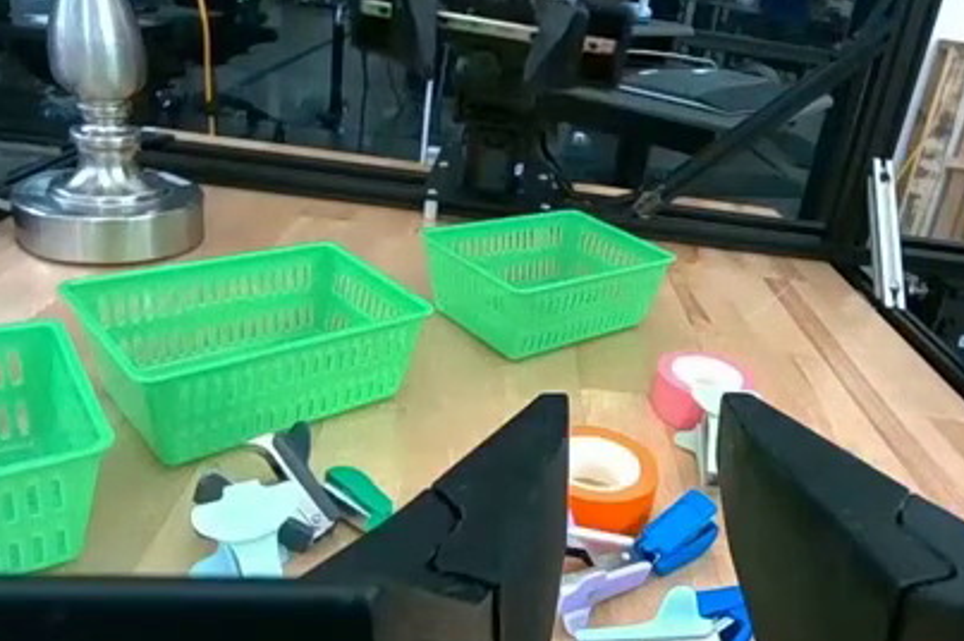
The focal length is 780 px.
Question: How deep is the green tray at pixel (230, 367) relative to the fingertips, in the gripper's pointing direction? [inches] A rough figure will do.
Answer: 9 in ahead.

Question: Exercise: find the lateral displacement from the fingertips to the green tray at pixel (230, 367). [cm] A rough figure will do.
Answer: It's 16 cm left.

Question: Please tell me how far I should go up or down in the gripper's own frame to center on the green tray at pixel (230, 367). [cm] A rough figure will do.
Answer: Move the gripper 10 cm down.

